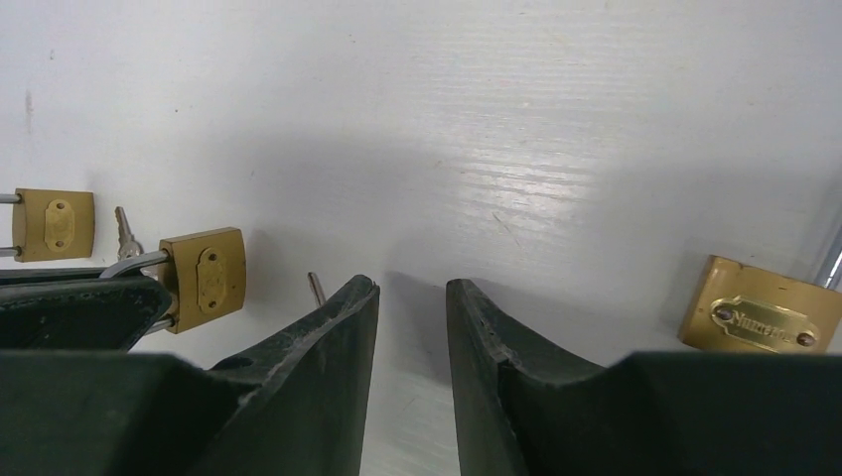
Query: In this picture, the small brass padlock near (759, 311) is left of the gripper or right?
Result: Right
Query: Distance the end effector must still advance to draw even with the silver key near (127, 245)?
Result: 5.6 centimeters
Query: Relative to the gripper, how far over to the left or right is the silver key near (127, 245)?
Result: Left 14.9 centimeters
